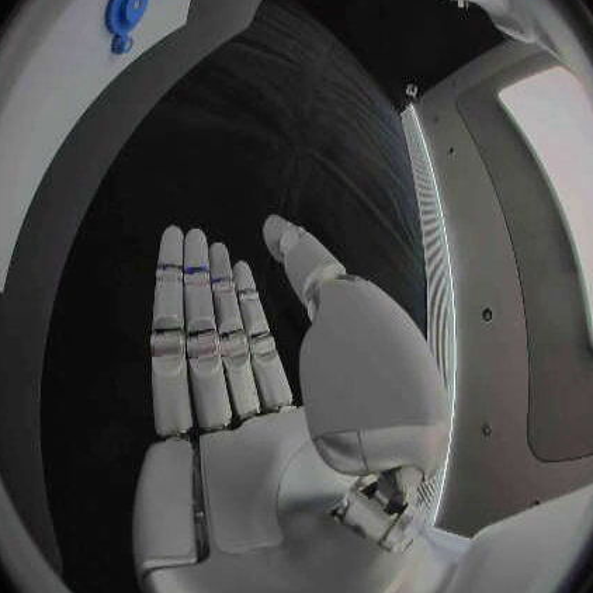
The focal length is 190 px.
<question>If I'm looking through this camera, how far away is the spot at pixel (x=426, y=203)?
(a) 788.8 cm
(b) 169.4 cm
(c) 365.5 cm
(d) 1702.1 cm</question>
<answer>b</answer>
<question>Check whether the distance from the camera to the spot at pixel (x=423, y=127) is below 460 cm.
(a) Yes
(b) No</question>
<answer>a</answer>
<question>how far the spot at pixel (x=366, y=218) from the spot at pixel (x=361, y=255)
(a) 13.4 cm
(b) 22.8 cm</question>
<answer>b</answer>
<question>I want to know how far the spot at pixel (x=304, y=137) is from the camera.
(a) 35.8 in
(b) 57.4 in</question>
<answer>a</answer>
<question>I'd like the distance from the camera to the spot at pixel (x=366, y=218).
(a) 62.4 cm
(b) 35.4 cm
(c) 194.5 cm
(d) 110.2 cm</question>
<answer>d</answer>
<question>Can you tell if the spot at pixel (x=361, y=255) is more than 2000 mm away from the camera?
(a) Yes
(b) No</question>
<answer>b</answer>
